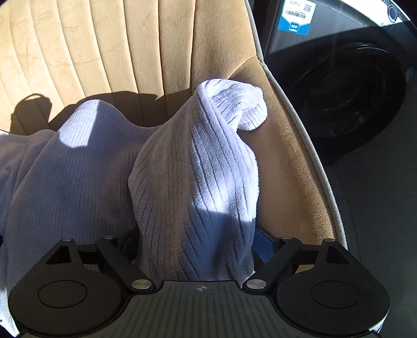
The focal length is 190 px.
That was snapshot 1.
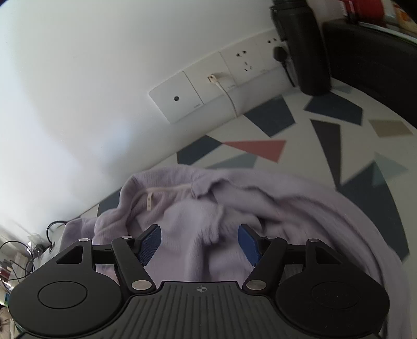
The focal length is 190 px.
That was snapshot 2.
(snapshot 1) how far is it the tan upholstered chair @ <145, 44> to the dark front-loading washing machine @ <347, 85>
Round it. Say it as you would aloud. Twenty-one inches.
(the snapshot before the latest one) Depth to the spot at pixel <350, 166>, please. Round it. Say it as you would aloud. Twenty-four inches.
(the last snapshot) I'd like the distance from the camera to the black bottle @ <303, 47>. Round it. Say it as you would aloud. Eleven inches.
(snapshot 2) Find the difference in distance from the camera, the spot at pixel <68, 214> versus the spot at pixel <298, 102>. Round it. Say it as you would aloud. Eight inches.
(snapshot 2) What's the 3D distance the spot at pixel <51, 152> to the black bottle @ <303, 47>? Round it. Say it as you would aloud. Twenty-six inches.
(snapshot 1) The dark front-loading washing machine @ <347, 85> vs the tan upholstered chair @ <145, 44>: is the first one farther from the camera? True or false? True.
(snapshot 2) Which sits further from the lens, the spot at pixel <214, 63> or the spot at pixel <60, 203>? The spot at pixel <60, 203>.
